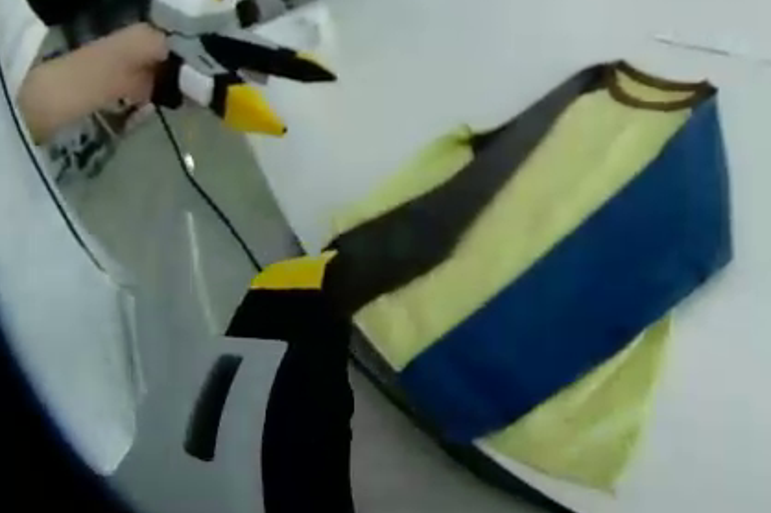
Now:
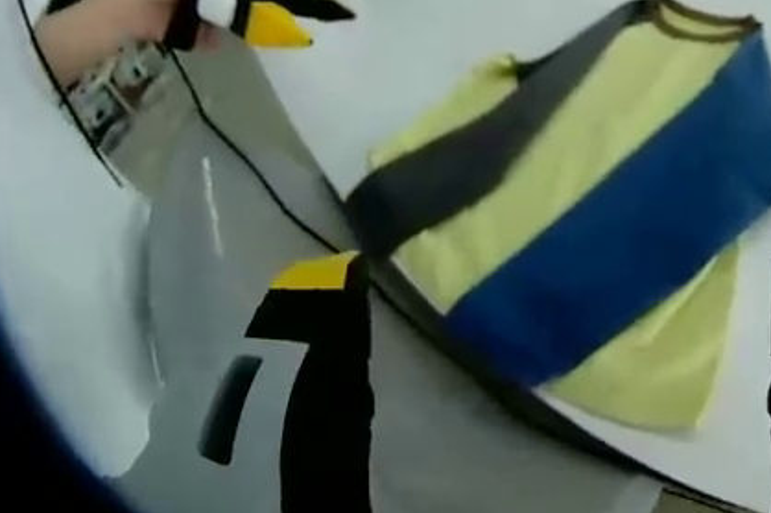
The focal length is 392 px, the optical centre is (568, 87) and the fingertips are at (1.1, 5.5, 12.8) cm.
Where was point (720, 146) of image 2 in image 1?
[661, 220]
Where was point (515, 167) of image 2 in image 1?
[465, 238]
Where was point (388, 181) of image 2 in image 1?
[350, 246]
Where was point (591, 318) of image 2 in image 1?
[527, 382]
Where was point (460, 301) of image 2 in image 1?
[412, 361]
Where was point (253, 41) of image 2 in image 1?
[231, 124]
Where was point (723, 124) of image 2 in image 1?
[668, 197]
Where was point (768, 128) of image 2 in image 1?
[711, 202]
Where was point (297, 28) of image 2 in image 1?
[272, 115]
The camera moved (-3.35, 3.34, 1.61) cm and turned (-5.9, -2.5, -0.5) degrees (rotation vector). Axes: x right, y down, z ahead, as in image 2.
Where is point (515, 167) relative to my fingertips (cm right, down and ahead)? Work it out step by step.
Same point in image 1: (465, 238)
Lens distortion: too large to triangulate
Depth ≈ 33.0 cm
Right of the camera = (x - centre x) · depth / focal length = (515 - 568) · 33.0 / 392 = -4.5 cm
Down from the camera = (y - centre y) · depth / focal length = (167 - 87) · 33.0 / 392 = 6.7 cm
From the fingertips = (right, down, depth) - fingertips = (-4.5, 6.7, 33.0) - (1.1, 5.5, 12.8) = (-5.6, 1.2, 20.2) cm
Would the fingertips close on that exact spot? no
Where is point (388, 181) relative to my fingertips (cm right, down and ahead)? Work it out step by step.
Same point in image 1: (350, 246)
Lens distortion: too large to triangulate
Depth ≈ 31.9 cm
Right of the camera ≈ -16.2 cm
Down from the camera ≈ 8.5 cm
From the fingertips = (right, down, depth) - fingertips = (-16.2, 8.5, 31.9) - (1.1, 5.5, 12.8) = (-17.3, 3.0, 19.1) cm
Would the fingertips close on that exact spot? no
